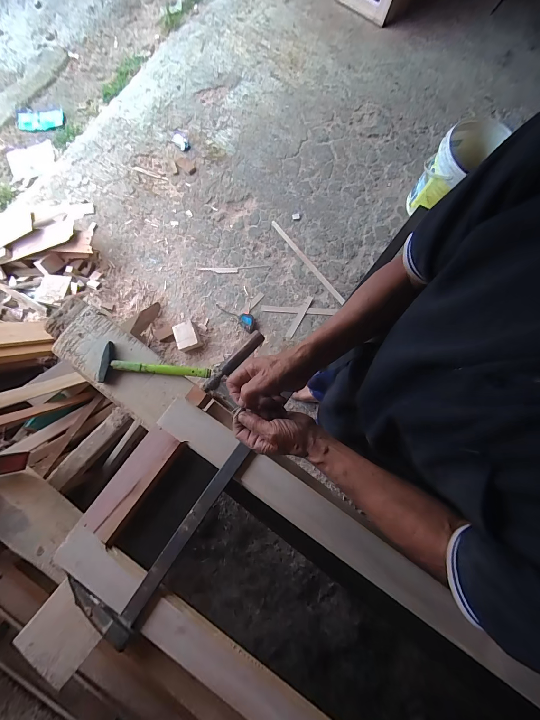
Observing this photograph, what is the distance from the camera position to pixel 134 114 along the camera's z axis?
1566 mm

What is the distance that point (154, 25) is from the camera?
1.757 m

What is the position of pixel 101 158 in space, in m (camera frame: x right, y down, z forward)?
(-0.859, -1.030, 1.535)

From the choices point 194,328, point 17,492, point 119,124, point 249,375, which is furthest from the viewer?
point 119,124

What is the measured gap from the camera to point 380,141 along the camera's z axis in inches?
62.74

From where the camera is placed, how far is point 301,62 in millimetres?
1685

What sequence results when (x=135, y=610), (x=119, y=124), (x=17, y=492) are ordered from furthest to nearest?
(x=119, y=124), (x=17, y=492), (x=135, y=610)

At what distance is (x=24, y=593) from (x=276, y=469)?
60.4cm

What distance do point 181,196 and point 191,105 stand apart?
53.2cm

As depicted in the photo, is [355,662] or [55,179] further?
[55,179]

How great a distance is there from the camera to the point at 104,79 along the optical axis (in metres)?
1.703

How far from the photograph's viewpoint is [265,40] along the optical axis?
1674mm

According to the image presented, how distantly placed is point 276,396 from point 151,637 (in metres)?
0.459

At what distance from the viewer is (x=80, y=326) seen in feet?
2.236

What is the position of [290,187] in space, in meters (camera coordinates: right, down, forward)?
(0.105, -0.886, 1.524)

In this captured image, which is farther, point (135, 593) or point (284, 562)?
point (284, 562)

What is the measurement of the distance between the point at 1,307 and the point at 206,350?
2.945 ft

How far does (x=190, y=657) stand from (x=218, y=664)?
0.048 meters

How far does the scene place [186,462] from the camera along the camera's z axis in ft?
2.094

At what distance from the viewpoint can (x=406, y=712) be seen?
930mm

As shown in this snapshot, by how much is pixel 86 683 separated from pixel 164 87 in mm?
2324

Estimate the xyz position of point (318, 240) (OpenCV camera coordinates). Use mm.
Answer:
(241, -593, 1476)

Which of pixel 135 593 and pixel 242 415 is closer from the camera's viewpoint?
pixel 242 415
